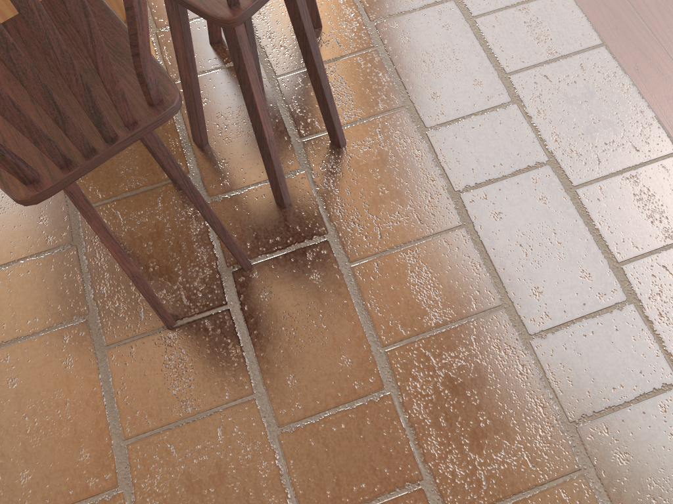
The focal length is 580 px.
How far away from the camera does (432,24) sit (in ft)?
7.54

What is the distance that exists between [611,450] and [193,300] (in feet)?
4.38

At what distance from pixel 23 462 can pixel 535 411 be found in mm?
1511

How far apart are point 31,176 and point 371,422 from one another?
1.13 m

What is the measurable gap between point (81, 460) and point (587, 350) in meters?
1.55

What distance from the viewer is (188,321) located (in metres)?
1.86

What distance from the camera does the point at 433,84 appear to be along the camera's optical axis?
7.18 feet

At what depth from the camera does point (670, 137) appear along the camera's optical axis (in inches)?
81.4

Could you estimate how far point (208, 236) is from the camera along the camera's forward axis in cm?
197

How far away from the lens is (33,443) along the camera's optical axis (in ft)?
5.67

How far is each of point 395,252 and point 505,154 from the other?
0.55 meters

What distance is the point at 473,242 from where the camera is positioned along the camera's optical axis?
1933mm

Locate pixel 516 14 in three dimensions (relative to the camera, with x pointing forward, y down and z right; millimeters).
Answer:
(2308, -944, 714)

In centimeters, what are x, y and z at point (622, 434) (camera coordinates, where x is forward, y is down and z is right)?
(169, 53, 83)

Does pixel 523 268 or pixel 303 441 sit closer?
pixel 303 441

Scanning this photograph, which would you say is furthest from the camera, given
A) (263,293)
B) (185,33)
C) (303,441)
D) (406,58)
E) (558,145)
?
(406,58)

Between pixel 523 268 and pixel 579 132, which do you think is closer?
pixel 523 268

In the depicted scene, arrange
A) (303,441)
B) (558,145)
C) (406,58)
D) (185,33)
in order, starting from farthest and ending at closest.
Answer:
(406,58), (558,145), (303,441), (185,33)

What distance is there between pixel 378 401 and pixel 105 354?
2.83 ft

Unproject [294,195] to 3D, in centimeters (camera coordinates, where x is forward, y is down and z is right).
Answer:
(202, -20, -14)

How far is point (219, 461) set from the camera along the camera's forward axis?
1.69 metres

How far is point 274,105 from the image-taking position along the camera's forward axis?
2174mm
